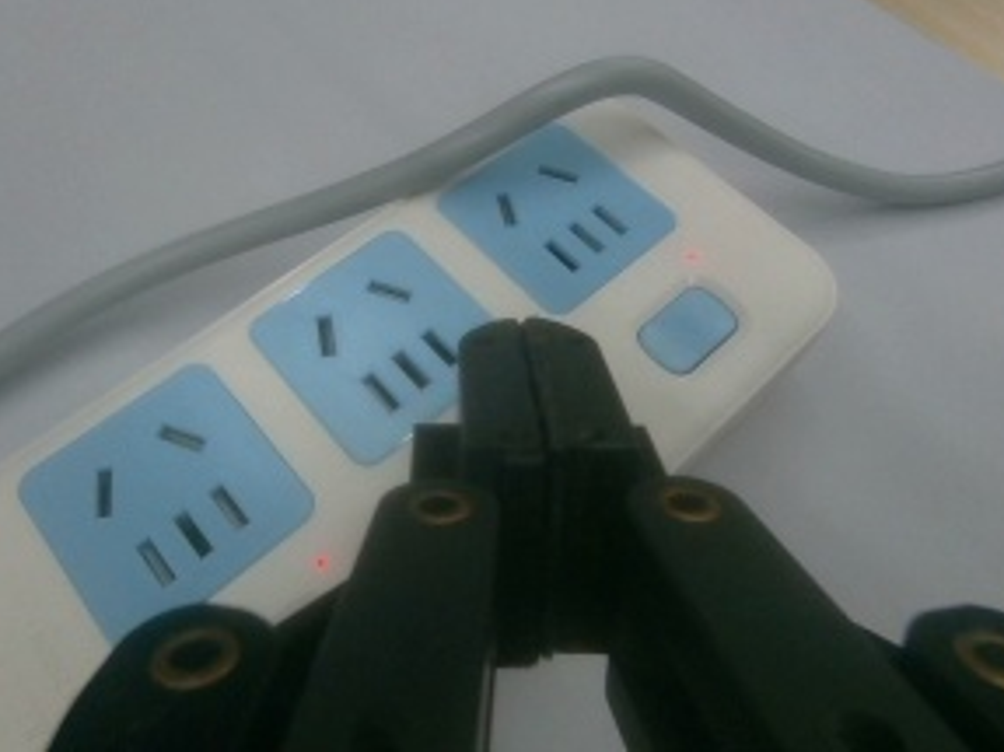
<question>Working rightmost-first in the camera view, which should be grasped before the other, the blue switch button at [694, 323] or the power strip at [201, 491]?</question>
<answer>the blue switch button</answer>
<question>Trimming the picture from its left side, which would disappear sooner: the power strip at [201, 491] or the blue switch button at [694, 323]?</question>
<answer>the power strip</answer>
